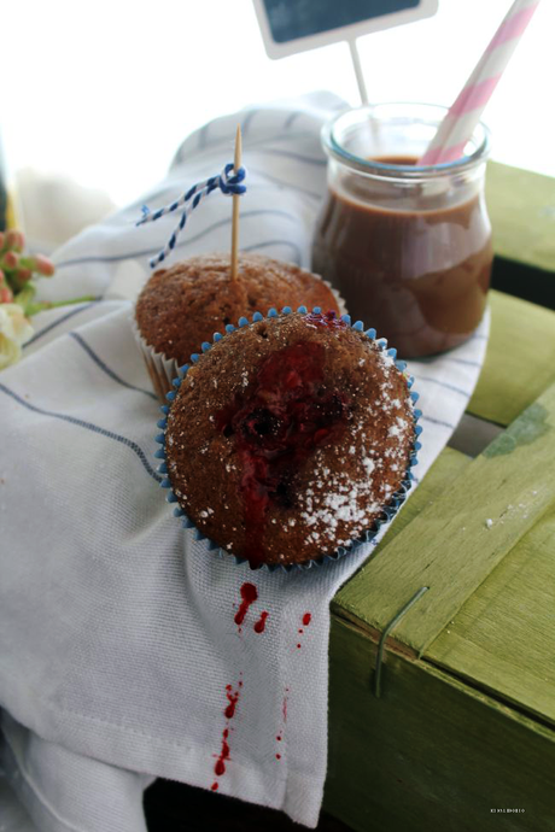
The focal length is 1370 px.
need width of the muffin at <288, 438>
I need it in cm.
7.0 cm
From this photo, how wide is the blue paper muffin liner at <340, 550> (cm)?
7.4 cm
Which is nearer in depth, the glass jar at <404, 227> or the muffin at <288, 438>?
The muffin
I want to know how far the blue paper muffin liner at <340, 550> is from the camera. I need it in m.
0.392 m
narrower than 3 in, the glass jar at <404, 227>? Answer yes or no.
Yes
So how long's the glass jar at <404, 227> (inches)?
3.4 in
